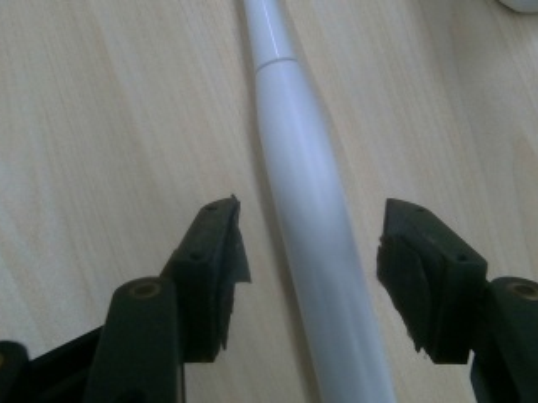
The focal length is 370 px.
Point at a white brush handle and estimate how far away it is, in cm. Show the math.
Pixel: (308, 193)
Opposite edges: (278, 211), (343, 195)
Size in pixels = √((343 − 278)² + (211 − 195)²) = 67 px
Real size ≈ 2.4 cm
Depth = focal length × real size / size in pixels = 370 × 2.4 / 67 = 13.3 cm
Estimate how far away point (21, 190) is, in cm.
13.4
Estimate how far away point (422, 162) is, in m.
0.153
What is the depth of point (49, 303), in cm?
13.4
